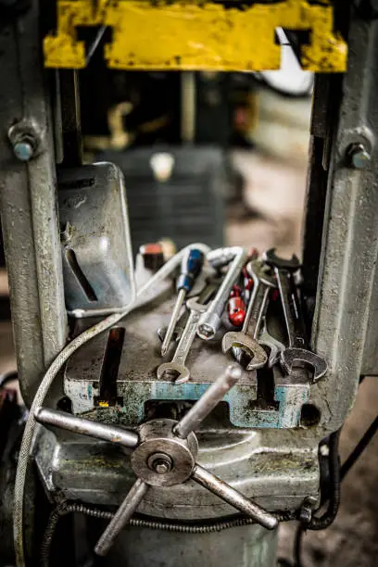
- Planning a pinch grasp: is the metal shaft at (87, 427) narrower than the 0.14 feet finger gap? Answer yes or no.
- yes
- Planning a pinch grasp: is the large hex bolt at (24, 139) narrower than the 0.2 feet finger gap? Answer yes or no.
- yes
